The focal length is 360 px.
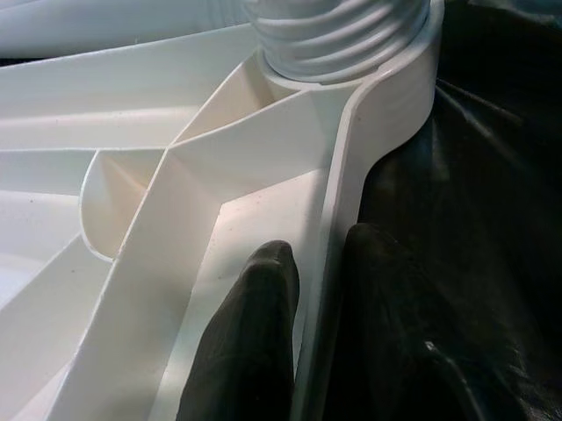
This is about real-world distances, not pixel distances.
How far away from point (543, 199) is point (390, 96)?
57 mm

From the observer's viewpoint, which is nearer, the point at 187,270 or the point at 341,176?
the point at 341,176

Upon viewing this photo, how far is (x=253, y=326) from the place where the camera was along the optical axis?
0.06 meters

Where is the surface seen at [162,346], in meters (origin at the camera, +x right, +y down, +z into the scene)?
(-0.041, 0.046, 0.122)

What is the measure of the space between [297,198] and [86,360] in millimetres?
85

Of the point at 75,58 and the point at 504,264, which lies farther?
the point at 75,58

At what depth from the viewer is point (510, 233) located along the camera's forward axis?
10.9 cm

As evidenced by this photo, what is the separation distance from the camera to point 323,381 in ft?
0.27

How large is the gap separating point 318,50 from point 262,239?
6.8cm

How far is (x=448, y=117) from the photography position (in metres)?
0.14

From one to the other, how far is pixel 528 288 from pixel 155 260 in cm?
11.5

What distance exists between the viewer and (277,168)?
14.1 cm

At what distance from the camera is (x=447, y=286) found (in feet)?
0.35

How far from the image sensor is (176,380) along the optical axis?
0.12 m

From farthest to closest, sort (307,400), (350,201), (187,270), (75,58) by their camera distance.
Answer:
1. (75,58)
2. (187,270)
3. (350,201)
4. (307,400)

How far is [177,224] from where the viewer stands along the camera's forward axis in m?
0.13

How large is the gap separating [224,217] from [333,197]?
7.2cm

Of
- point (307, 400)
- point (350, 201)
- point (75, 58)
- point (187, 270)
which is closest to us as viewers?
point (307, 400)

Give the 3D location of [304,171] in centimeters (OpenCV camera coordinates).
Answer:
(0.8, -1.6, 14.1)

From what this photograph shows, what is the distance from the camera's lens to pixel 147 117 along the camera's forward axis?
209 millimetres

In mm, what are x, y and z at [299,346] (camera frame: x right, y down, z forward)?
(4, 36, 97)

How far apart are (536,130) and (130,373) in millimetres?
156

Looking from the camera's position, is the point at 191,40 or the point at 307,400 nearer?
the point at 307,400
